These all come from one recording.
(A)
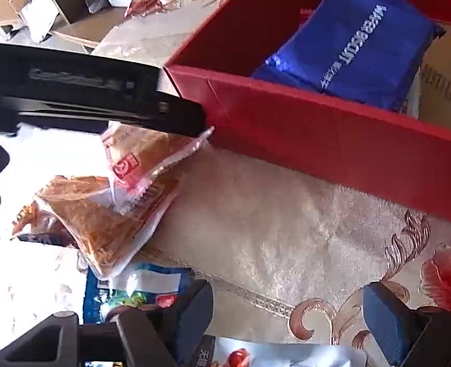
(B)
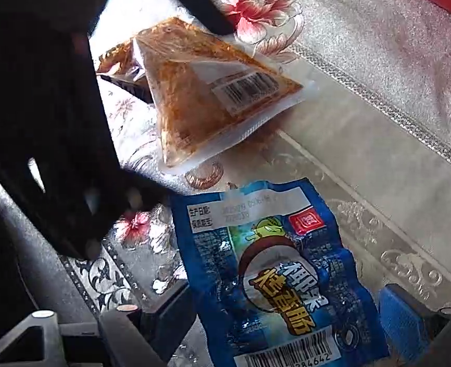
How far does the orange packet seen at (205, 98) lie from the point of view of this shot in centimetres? The image puts the orange packet seen at (205, 98) at a depth of 19.1cm.
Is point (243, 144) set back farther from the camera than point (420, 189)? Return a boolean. true
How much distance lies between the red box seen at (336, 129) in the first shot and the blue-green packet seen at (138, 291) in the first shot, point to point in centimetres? The straight-line distance between the red box seen at (336, 129) in the first shot and the blue-green packet seen at (138, 291) in the first shot is 13.5cm.
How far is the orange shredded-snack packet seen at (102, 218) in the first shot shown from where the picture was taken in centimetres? The distance from the camera to the orange shredded-snack packet seen at (102, 218) in the first shot shown is 22.3cm.
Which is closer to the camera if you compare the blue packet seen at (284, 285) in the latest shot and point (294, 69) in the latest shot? Of the blue packet seen at (284, 285) in the latest shot and point (294, 69) in the latest shot, nearest the camera position is the blue packet seen at (284, 285) in the latest shot.
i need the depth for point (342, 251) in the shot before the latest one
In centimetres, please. The camera depth at point (342, 251) in the shot before the latest one is 19.4cm.
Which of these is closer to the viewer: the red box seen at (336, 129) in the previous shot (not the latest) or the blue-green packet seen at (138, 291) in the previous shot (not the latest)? Between the red box seen at (336, 129) in the previous shot (not the latest) and the blue-green packet seen at (138, 291) in the previous shot (not the latest), the lens is nearest to the red box.
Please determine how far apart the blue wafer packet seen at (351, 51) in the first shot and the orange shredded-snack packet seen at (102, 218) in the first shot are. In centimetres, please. The vector from the blue wafer packet seen at (351, 51) in the first shot to the orange shredded-snack packet seen at (102, 218) in the first shot has a length of 16.9cm.
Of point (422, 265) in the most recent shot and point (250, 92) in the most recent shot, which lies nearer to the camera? Checking point (422, 265) in the most recent shot against point (250, 92) in the most recent shot, the one with less depth is point (422, 265) in the most recent shot.
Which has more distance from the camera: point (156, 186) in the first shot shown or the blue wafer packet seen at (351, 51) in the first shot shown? Of the blue wafer packet seen at (351, 51) in the first shot shown and point (156, 186) in the first shot shown, the camera is farther from point (156, 186) in the first shot shown.
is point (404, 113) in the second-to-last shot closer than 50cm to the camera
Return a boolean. true
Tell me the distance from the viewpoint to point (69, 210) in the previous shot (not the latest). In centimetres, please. The distance between the lens and point (69, 210) in the previous shot (not the latest) is 23.0cm.
